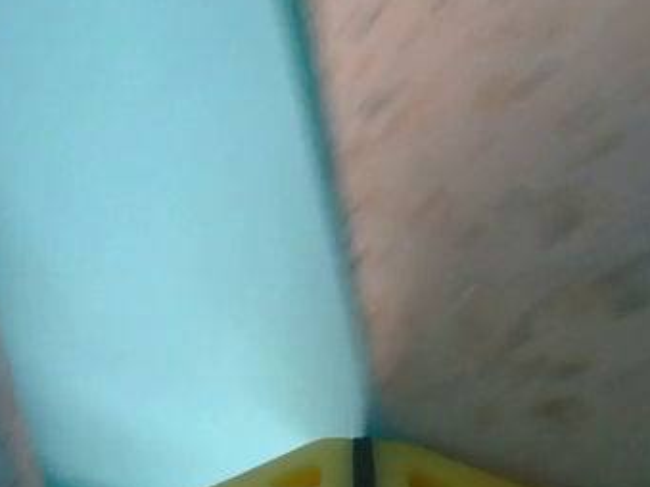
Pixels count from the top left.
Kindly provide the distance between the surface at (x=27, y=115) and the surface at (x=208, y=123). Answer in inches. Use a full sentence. distance from the surface at (x=27, y=115) to the surface at (x=208, y=123) is roughly 1.9 in
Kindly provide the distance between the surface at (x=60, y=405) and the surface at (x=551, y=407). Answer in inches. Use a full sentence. distance from the surface at (x=60, y=405) to the surface at (x=551, y=407) is roughly 4.2 in
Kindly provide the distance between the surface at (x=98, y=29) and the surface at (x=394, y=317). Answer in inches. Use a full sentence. distance from the surface at (x=98, y=29) to the surface at (x=394, y=317) is roughly 2.4 in
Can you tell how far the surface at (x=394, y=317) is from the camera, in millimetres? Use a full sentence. The estimated depth of the surface at (x=394, y=317) from the camera is 88 mm.
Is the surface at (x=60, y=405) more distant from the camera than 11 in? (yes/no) No
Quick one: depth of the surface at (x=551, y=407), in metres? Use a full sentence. The depth of the surface at (x=551, y=407) is 0.077 m.
